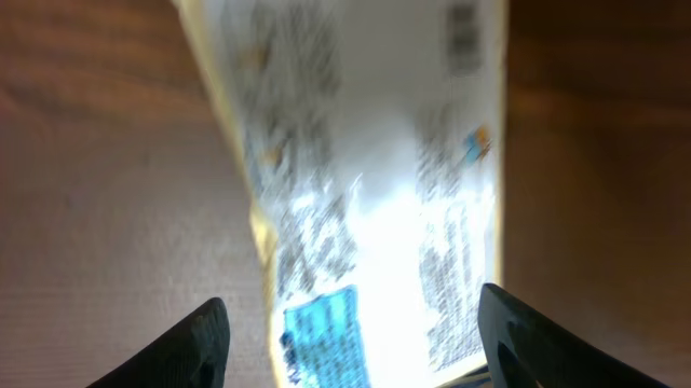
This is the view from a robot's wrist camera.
fingertips to the barcode, forward component along the gripper's pointing direction only, in mm?
Answer: 107mm more.
how do i move the hand so it points straight at the barcode, left/right and up/down
Use mm.
Answer: 53mm right and 71mm up should do it.
